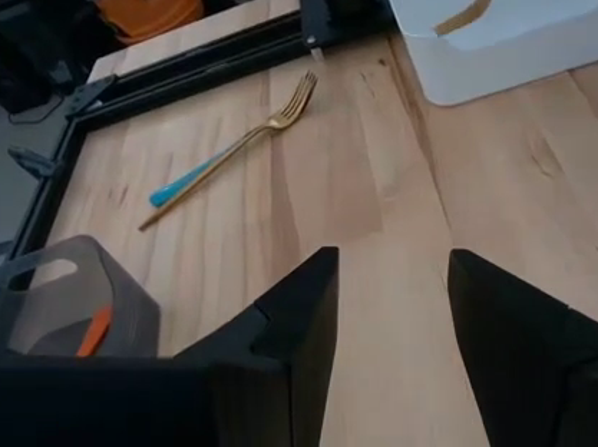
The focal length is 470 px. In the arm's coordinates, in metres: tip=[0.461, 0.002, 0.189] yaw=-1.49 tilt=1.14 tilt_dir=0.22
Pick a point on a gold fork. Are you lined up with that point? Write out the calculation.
Gold fork: at (288, 115)
Spot straight below the gripper: below the image
Gap right in the image ≈ -0.136 m
Gap up in the image ≈ 0.320 m
Image right, in the arm's axes = (cos(yaw), sin(yaw)) = (cos(-1.49), sin(-1.49)) = (0.081, -0.997)
Image up, in the arm's axes = (-sin(yaw), cos(yaw)) = (0.997, 0.081)
Move = gap right * image right + gap up * image up = -0.136 * (0.081, -0.997) + 0.320 * (0.997, 0.081) = (0.308, 0.162) m
Target = tip + move = (0.461, 0.002) + (0.308, 0.162) = (0.769, 0.164) m
Distance to move = sqrt(0.308^2 + 0.162^2) = 0.348 m
Lined up (within 0.02 m)? 0.348 >= 0.02, so no
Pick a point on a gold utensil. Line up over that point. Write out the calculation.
Gold utensil: at (461, 16)
Spot straight below the gripper: below the image
Gap right in the image ≈ 0.044 m
Gap up in the image ≈ 0.281 m
Image right, in the arm's axes = (cos(yaw), sin(yaw)) = (cos(-1.49), sin(-1.49)) = (0.081, -0.997)
Image up, in the arm's axes = (-sin(yaw), cos(yaw)) = (0.997, 0.081)
Move = gap right * image right + gap up * image up = 0.044 * (0.081, -0.997) + 0.281 * (0.997, 0.081) = (0.284, -0.021) m
Target = tip + move = (0.461, 0.002) + (0.284, -0.021) = (0.745, -0.019) m
Distance to move = sqrt(0.284^2 + (-0.021)^2) = 0.285 m
Already lined up (within 0.02 m)? 0.285 >= 0.02, so no
